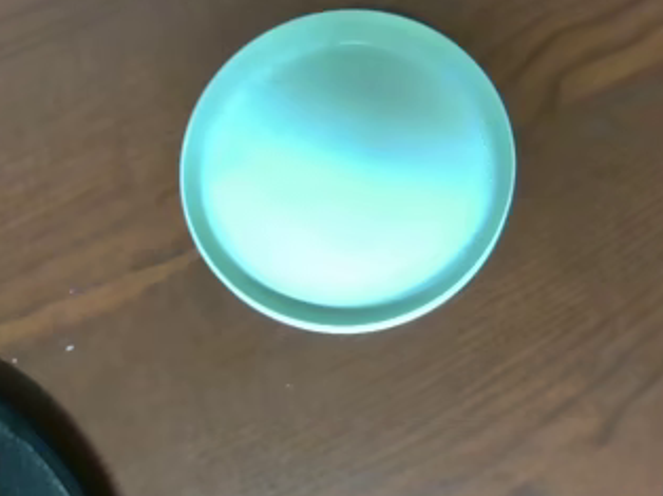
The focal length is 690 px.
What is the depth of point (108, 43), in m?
0.449
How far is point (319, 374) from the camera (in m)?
0.385
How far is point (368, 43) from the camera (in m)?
0.409
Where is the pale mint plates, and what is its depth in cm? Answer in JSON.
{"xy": [349, 169], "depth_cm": 39.9}
